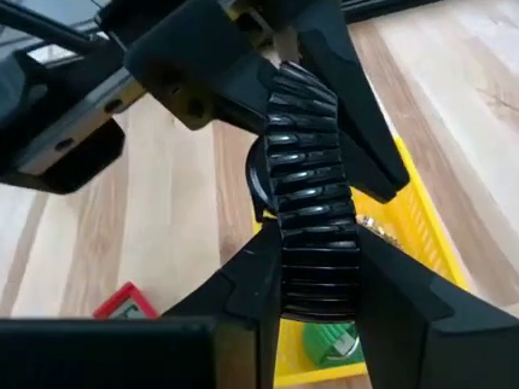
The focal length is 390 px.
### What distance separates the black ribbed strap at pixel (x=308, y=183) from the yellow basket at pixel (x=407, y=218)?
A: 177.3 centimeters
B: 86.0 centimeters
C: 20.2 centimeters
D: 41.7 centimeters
C

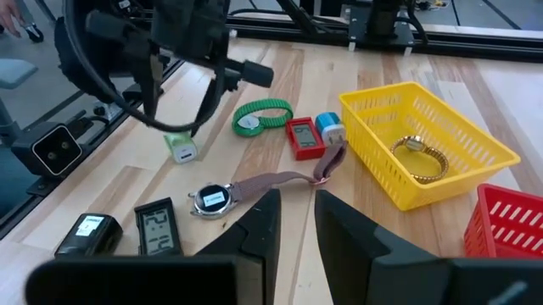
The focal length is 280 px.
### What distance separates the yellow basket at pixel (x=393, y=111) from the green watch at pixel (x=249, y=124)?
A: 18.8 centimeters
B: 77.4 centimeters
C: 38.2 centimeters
A

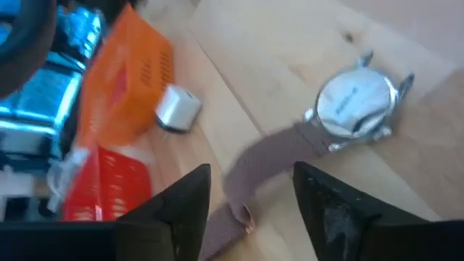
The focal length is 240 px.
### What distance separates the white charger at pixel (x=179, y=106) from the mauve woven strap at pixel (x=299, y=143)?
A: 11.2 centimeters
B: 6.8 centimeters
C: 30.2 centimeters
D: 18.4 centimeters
A

